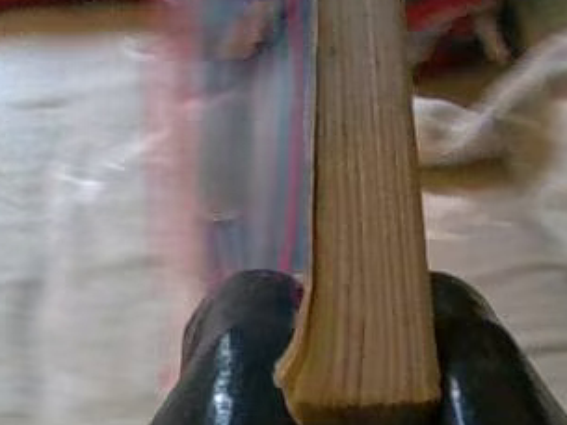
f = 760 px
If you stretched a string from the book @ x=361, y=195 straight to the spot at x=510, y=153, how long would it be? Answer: 57.7 cm
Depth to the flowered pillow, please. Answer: no flowered pillow visible
